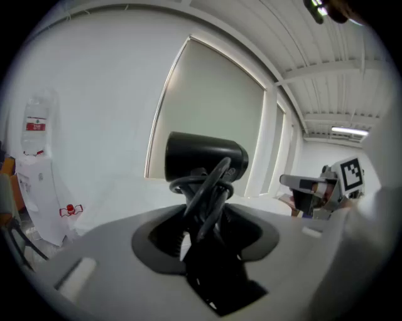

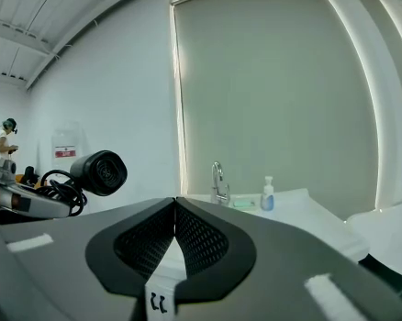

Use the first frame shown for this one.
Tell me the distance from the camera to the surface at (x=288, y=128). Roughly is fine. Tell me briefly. About 170 cm.
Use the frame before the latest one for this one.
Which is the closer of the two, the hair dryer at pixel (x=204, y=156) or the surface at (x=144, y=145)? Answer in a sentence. The hair dryer at pixel (x=204, y=156) is in front.
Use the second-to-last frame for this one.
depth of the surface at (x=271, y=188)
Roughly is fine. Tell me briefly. 184 cm from the camera.
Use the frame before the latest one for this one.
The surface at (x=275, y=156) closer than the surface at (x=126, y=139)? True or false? False.
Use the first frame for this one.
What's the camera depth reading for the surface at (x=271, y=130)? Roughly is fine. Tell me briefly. 132 cm from the camera.
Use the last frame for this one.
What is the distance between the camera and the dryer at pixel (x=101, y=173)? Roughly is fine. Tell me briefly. 18 cm from the camera.
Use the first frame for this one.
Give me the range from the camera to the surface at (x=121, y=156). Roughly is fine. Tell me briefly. Roughly 57 cm from the viewpoint.
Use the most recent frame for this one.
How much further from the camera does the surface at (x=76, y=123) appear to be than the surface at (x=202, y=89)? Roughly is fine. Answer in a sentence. The surface at (x=76, y=123) is 15 cm farther back.
